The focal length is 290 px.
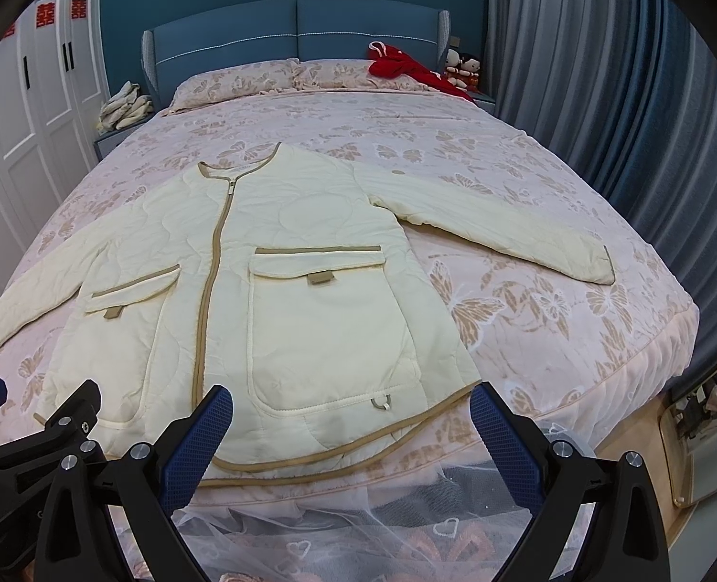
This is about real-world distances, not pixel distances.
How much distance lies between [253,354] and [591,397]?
0.40 meters

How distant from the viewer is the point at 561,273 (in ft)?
1.34

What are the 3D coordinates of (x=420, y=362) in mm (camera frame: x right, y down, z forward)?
(59, 67, 270)

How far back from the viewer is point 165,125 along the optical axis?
0.96m

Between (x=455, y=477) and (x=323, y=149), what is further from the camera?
(x=323, y=149)

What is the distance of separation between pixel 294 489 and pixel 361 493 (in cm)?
5.9

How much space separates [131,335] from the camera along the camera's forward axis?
0.26 meters

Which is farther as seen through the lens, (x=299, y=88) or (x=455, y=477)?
(x=299, y=88)

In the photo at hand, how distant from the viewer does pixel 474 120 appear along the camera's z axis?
40.36 inches

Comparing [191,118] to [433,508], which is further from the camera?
[191,118]

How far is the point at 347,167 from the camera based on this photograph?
1.739 feet

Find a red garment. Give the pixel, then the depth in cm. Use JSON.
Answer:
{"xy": [408, 69], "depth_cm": 127.7}

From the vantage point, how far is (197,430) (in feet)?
0.26

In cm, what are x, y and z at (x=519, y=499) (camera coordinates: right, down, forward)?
(4.8, 6.0, 6.1)

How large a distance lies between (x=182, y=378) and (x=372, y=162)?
56.7cm

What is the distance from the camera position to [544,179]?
672 millimetres

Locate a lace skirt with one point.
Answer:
[350,534]

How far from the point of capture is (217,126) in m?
0.85

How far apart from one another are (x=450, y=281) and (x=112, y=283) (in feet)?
1.58
